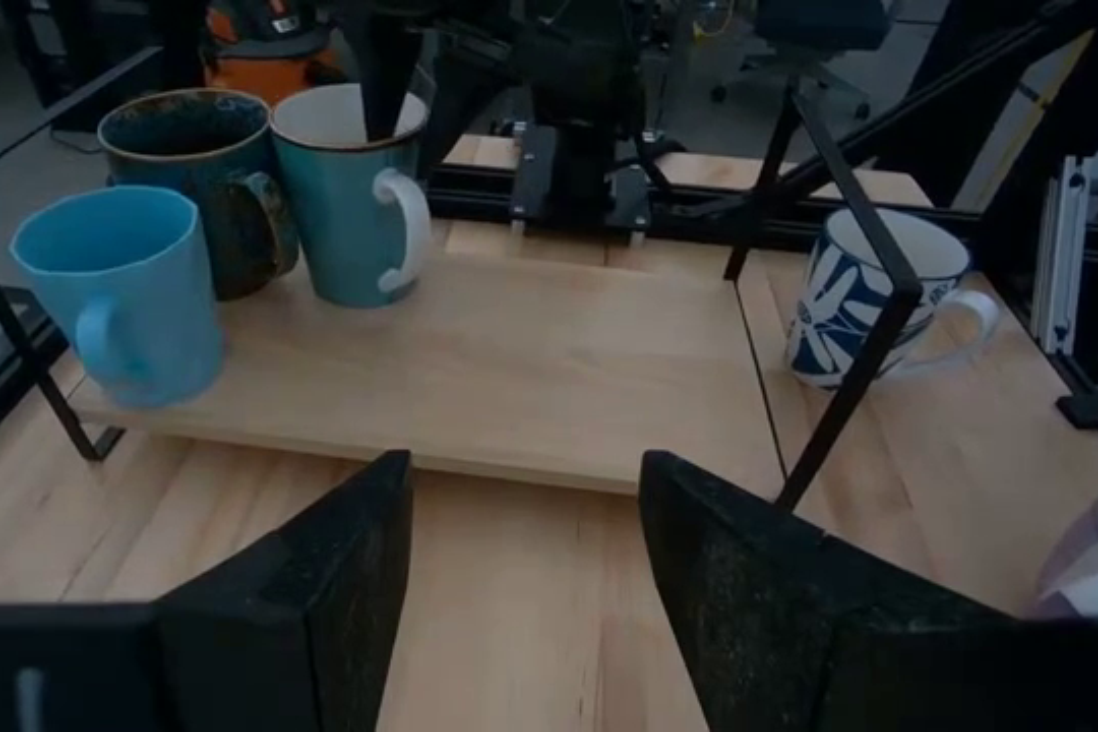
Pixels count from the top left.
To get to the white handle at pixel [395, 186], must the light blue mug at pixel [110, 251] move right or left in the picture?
right
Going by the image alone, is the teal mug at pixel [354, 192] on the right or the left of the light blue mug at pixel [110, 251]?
right
